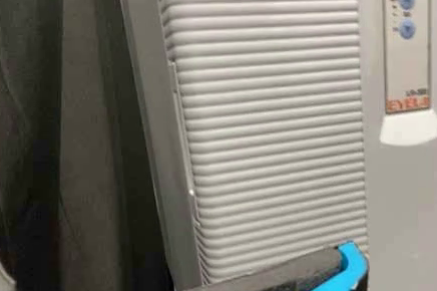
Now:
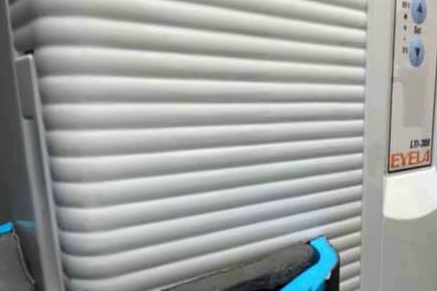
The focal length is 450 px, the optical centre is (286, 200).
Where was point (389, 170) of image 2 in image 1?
[387, 111]
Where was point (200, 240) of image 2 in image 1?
[252, 149]
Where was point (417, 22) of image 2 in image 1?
[406, 9]
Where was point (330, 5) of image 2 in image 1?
[328, 12]
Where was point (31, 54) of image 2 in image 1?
[174, 62]
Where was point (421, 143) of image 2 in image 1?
[417, 92]
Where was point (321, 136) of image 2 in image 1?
[326, 92]
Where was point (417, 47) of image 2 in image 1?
[407, 26]
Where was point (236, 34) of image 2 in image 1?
[266, 39]
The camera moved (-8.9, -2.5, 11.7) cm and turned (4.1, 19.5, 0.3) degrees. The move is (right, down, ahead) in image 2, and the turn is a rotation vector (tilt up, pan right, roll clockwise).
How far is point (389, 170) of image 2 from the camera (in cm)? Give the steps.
Match in image 1: (387, 111)
Lens distortion: small
Corrected for the turn = (387, 111) rotated by (-4.1, -19.5, -0.3) degrees = (231, 145)
Parallax in x = 231 - 389 = -158 px
Pixels from centre = 231 - 286 = -55 px
Depth = (focal length * move right - pixels from centre * move ahead) / parallax = (450 * (-8.9) - (-55) * 11.7) / (-158) = (-4005 - (-643.5)) / (-158) = -3361.5 / (-158) = 21.3 cm
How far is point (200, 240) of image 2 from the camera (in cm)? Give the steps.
Match in image 1: (252, 149)
Lens distortion: small
Corrected for the turn = (252, 149) rotated by (-4.1, -19.5, -0.3) degrees = (88, 179)
Parallax in x = 88 - 200 = -112 px
Pixels from centre = 88 - 286 = -198 px
Depth = (focal length * move right - pixels from centre * move ahead) / parallax = (450 * (-8.9) - (-198) * 11.7) / (-112) = (-4005 - (-2316.6)) / (-112) = -1688.4 / (-112) = 15.1 cm
